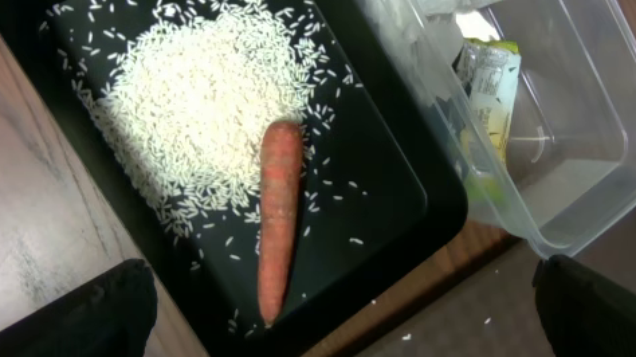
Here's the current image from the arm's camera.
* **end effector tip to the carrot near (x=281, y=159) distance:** 18.2 centimetres
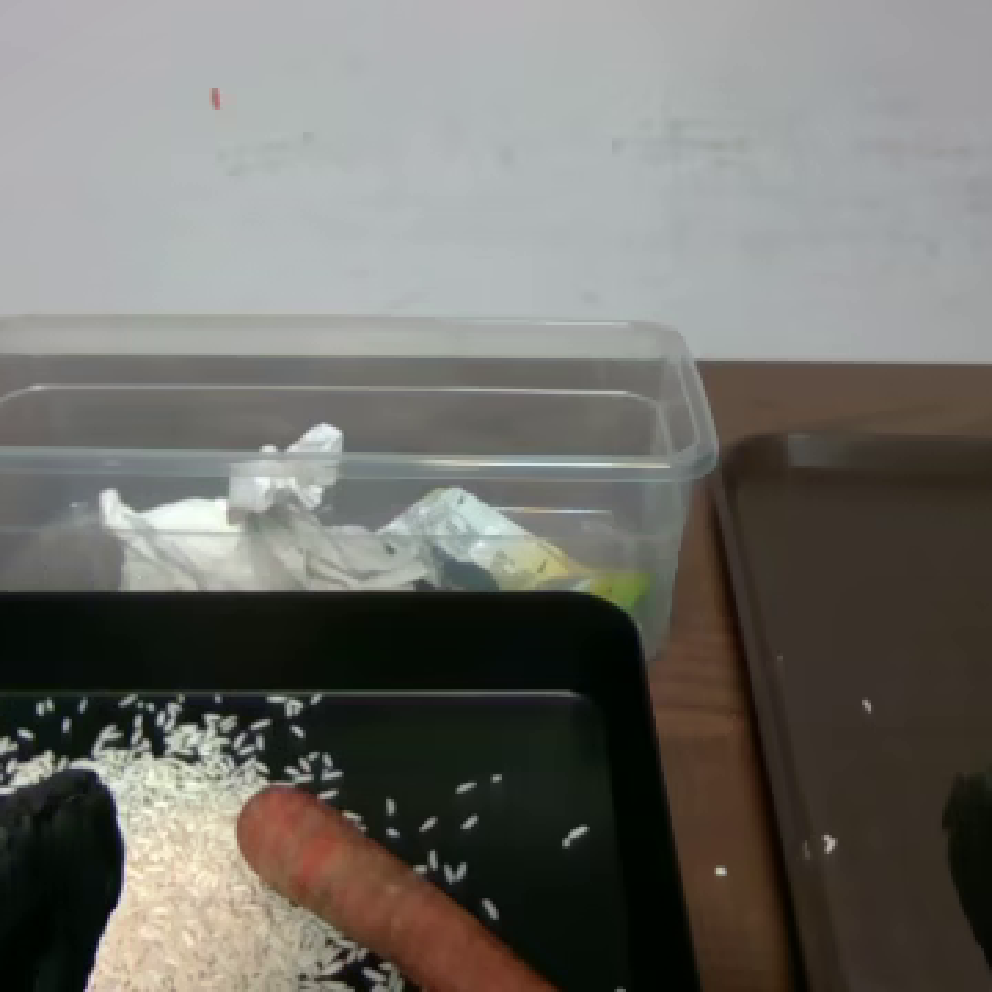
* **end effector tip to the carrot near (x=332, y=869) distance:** 17.3 centimetres
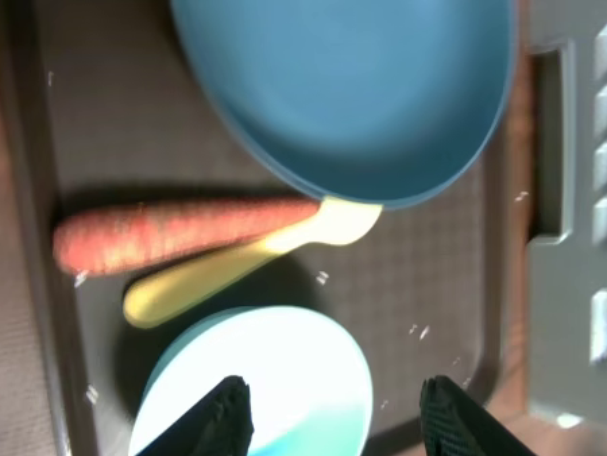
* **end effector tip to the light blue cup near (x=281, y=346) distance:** 14.1 centimetres
